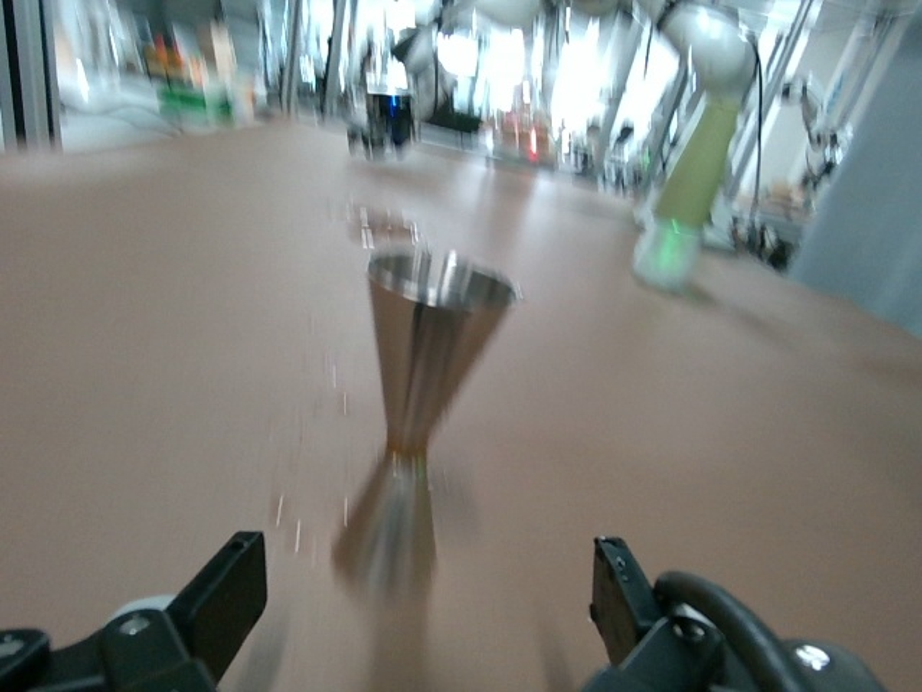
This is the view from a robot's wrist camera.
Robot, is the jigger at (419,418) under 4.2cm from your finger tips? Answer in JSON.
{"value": false}

